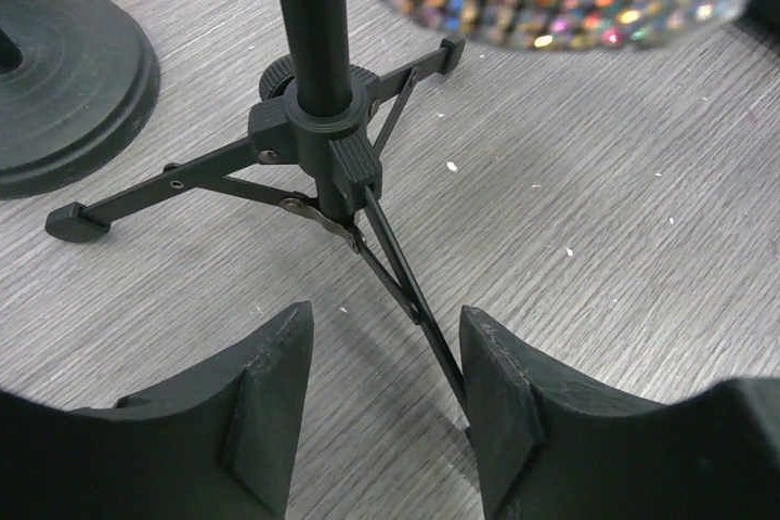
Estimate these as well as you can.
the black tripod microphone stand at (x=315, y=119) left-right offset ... Left 2 centimetres
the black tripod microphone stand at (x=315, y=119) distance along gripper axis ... 3 centimetres
